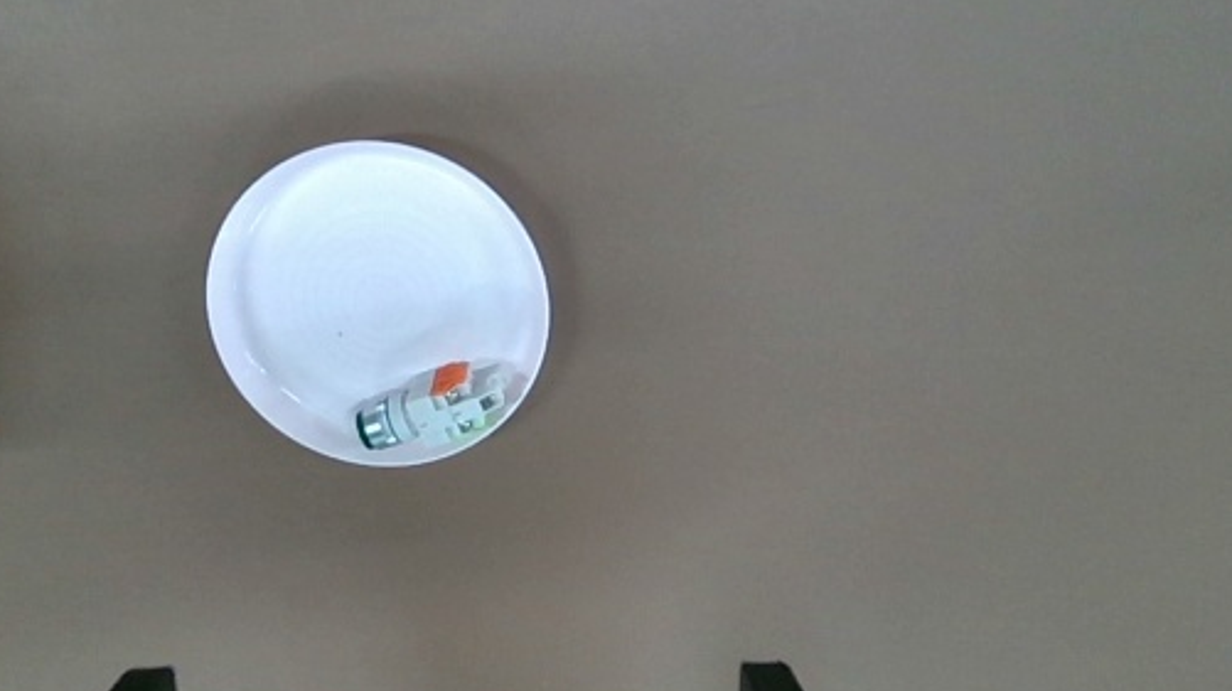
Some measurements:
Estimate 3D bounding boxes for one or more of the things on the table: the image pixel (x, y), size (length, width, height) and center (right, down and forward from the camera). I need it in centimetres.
1. white plastic object: [453, 402]; [8.3, 3.4, 3.7]; [-9.9, 3.1, 51.9] cm
2. white round plate: [347, 274]; [17.6, 17.6, 1.6]; [-12.9, -2.1, 50.7] cm

